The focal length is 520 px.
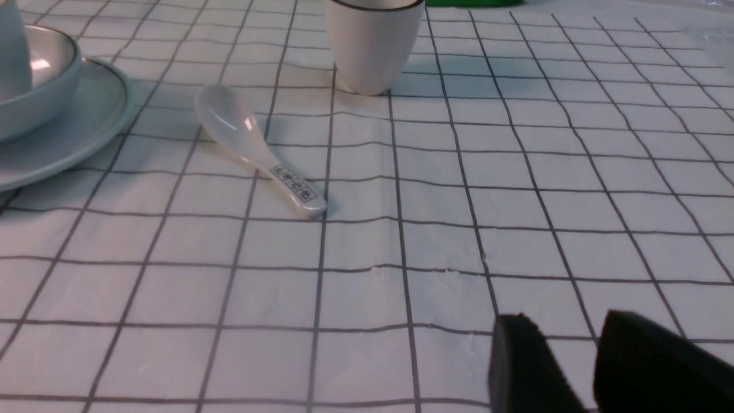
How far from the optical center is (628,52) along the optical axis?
1.759 feet

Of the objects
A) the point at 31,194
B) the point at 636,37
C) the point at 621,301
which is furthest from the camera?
the point at 636,37

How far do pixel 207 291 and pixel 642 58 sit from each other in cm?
48.0

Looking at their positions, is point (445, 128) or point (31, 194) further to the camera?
point (445, 128)

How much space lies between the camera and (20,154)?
336 millimetres

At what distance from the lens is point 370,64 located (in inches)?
16.18

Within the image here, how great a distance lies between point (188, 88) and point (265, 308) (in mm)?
239

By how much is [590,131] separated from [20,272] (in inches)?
15.85

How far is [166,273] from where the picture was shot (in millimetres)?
286

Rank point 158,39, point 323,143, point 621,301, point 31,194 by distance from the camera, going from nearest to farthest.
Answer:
1. point 621,301
2. point 31,194
3. point 323,143
4. point 158,39

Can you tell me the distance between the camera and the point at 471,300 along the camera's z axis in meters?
0.288

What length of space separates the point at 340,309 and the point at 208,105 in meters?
0.187

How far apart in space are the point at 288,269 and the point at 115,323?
90 mm

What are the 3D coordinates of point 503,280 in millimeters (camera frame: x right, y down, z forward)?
(72, 37, 300)

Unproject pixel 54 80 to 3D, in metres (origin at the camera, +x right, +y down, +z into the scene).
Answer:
(-0.202, -0.085, 0.327)

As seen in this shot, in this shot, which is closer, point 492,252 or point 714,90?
point 492,252

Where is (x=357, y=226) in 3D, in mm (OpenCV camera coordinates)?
(-13, 7, 323)

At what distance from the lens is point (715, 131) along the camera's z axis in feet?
1.426

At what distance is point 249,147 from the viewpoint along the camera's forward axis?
366 millimetres

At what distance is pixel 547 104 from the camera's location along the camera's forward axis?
449 millimetres

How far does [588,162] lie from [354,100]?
0.190m

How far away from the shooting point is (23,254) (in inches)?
11.39

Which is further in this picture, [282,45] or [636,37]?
[636,37]
